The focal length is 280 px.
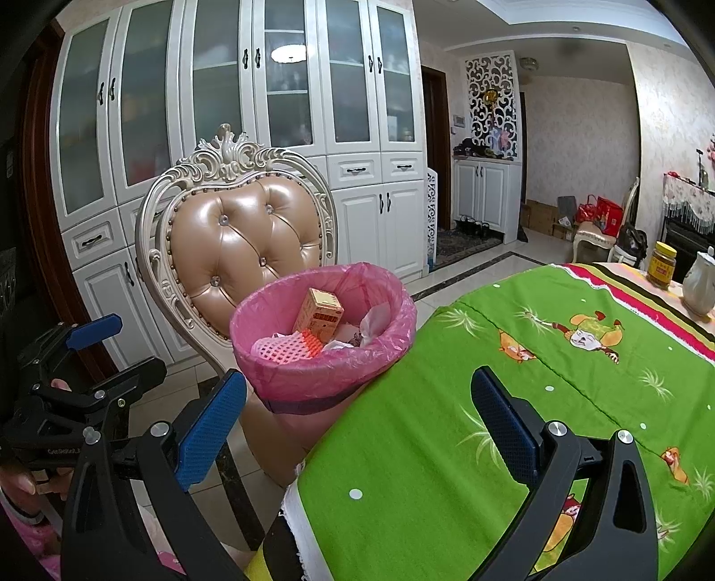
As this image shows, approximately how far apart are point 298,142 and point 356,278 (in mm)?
1217

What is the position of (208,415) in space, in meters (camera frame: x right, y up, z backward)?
(-0.051, -0.041, -0.078)

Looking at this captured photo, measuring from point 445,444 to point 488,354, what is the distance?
0.143 metres

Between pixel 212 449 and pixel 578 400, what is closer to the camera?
pixel 212 449

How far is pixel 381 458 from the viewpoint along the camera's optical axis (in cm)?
21.0

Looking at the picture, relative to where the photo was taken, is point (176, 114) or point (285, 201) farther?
point (176, 114)

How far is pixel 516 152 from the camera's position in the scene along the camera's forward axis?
2.532m

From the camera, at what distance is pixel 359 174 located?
1564mm

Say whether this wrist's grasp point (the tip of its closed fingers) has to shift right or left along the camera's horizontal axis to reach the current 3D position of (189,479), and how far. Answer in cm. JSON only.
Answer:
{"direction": "left", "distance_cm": 5.2}

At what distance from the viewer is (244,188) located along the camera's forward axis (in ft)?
1.920

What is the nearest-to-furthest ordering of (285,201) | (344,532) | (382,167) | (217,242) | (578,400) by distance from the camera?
(344,532)
(578,400)
(217,242)
(285,201)
(382,167)

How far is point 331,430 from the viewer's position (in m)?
0.252

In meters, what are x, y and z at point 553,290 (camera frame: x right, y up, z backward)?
(0.370, 0.011, -0.432)

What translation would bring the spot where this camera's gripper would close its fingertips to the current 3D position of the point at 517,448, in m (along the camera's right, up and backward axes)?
(0.045, -0.008, 0.067)

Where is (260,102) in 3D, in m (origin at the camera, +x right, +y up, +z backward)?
(-0.503, 0.984, -1.081)

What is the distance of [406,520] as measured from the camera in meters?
0.155

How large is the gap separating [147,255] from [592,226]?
322.0 centimetres

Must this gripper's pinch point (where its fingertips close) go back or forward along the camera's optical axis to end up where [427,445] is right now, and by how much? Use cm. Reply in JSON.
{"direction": "forward", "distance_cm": 8.7}

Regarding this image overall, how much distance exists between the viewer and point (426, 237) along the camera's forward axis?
2119 millimetres

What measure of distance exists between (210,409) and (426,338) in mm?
308

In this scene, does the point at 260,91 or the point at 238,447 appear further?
the point at 260,91

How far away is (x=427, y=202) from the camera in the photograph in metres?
1.980

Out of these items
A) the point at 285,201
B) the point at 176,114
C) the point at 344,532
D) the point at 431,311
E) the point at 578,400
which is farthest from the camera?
the point at 431,311

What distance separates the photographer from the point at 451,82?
254.1 cm

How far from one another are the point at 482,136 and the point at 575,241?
1.758 meters

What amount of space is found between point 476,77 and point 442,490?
156.22 inches

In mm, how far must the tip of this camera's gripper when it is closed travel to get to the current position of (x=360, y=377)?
155
